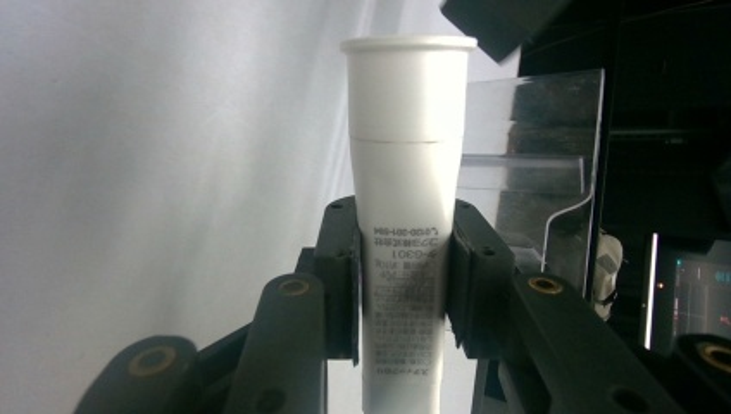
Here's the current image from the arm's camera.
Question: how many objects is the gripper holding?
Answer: one

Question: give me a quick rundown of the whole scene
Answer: A dark gripper is holding a white tube with upside-down Japanese text printed on it. A plain pale grey-white surface fills the left side. On the right there's a clear plastic piece against a dark background, with part of a lit screen near the edge.

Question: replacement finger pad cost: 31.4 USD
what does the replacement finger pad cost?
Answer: 31.4 USD

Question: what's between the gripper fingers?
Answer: a white tube with printed text

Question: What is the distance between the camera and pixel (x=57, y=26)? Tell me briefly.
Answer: Looks like 84 millimeters.

